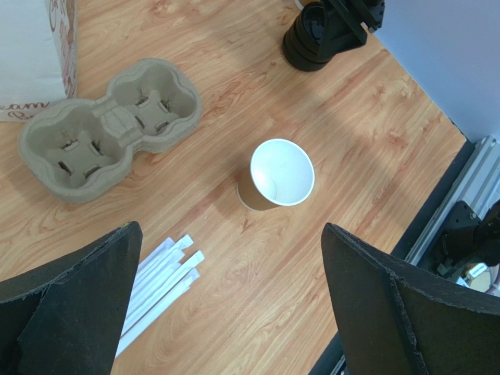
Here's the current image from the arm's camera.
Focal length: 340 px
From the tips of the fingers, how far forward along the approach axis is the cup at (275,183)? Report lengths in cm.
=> 26 cm more.
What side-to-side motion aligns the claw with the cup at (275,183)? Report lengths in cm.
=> Close to 6 cm to the right.
